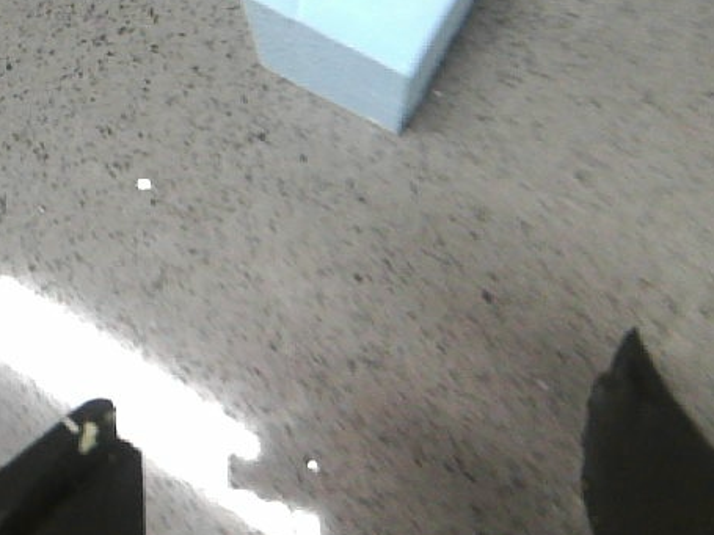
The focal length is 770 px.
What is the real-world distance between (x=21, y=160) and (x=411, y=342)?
15.9 cm

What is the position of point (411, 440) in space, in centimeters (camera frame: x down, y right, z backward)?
(6.0, 1.9, -27.4)

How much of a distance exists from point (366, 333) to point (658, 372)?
10.4cm

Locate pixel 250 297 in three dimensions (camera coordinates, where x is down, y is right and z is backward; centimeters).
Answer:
(1.1, -3.9, -28.0)

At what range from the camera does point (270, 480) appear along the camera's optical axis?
272 mm

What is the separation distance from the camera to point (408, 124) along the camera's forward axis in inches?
11.41

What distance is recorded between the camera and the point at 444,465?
273 mm

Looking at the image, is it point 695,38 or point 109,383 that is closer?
point 109,383

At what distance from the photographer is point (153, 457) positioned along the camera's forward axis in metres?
0.272

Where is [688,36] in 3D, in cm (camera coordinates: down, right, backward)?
(-8.8, 12.6, -29.7)

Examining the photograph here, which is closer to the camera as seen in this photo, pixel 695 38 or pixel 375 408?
pixel 375 408

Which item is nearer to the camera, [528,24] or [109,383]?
[109,383]

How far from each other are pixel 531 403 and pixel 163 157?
0.527 feet

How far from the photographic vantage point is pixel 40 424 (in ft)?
0.895

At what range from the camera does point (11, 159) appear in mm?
285

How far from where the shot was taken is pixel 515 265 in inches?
11.16

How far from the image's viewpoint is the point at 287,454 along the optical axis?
0.896 ft

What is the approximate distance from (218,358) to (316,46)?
0.114 metres

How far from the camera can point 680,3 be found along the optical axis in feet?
0.979

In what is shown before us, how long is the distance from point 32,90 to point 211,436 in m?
0.146

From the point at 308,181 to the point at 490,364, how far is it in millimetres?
94
